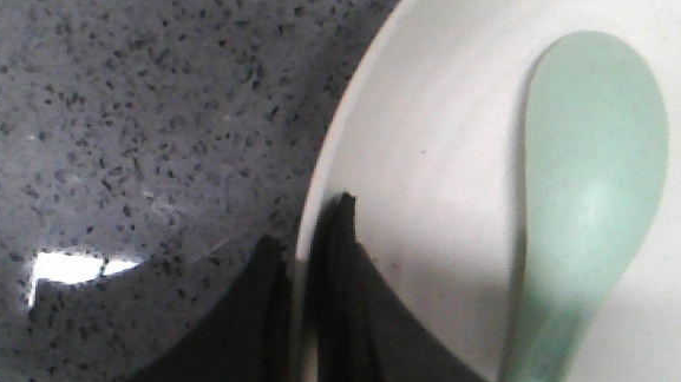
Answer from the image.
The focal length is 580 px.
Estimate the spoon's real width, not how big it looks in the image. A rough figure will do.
0.03 m

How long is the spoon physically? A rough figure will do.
0.08 m

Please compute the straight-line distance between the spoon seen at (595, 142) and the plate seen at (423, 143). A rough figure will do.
0.04 m

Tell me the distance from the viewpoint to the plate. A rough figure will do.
0.14 m

